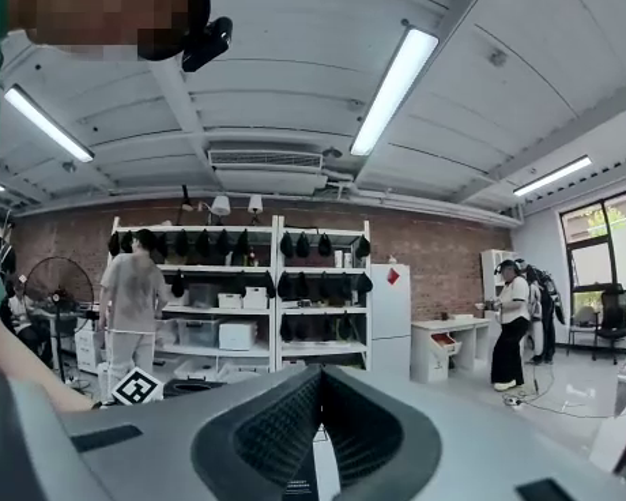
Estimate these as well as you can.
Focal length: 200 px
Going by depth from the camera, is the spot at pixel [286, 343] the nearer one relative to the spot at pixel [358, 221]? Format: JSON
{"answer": true}
